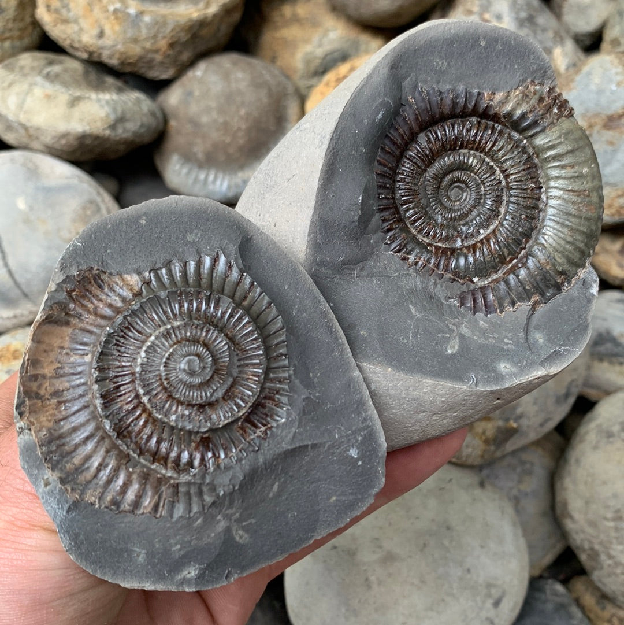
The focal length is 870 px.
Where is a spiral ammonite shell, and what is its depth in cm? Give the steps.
Pixel: (155, 383)
Endpoints: (51, 470), (264, 294)
Apparent size = √((264 − 51)² + (470 − 294)²) = 276 px
Physical size ≈ 6.1 cm
Depth = focal length × physical size ÷ apparent size = 870 × 6.1 ÷ 276 = 19.2 cm
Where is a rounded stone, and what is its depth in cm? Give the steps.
Pixel: (223, 124)
Endpoints: (173, 189), (270, 65)
Apparent size = √((270 − 173)² + (189 − 65)²) = 157 px
Physical size ≈ 6.1 cm
Depth = focal length × physical size ÷ apparent size = 870 × 6.1 ÷ 157 = 33.8 cm
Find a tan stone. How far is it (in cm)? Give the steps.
Pixel: (333, 80)
Endpoints: (303, 107), (370, 54)
Apparent size = √((370 − 303)² + (107 − 54)²) = 85 px
Physical size ≈ 3.1 cm
Depth = focal length × physical size ÷ apparent size = 870 × 3.1 ÷ 85 = 31.7 cm
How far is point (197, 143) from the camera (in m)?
0.34
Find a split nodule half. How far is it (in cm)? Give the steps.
Pixel: (443, 223)
Endpoints: (421, 26), (464, 423)
Apparent size = √((464 − 421)² + (423 − 26)²) = 399 px
Physical size ≈ 9.8 cm
Depth = focal length × physical size ÷ apparent size = 870 × 9.8 ÷ 399 = 21.4 cm
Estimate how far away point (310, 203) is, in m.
0.21
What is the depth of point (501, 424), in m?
0.29
